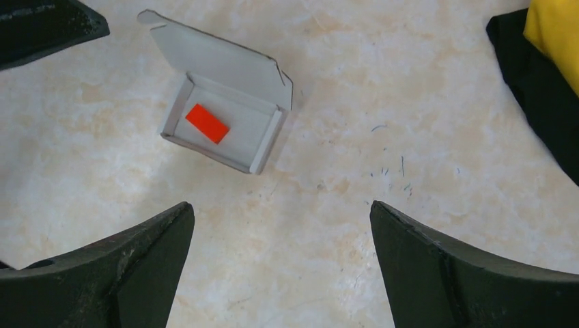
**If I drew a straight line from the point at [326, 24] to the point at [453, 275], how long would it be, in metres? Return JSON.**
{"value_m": 0.37}

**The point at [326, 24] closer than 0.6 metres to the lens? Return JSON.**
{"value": true}

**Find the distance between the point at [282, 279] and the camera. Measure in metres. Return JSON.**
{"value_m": 0.35}

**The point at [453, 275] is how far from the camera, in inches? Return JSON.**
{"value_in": 3}

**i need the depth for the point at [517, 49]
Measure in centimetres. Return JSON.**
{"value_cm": 35}

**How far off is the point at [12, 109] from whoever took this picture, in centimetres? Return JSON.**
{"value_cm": 39}

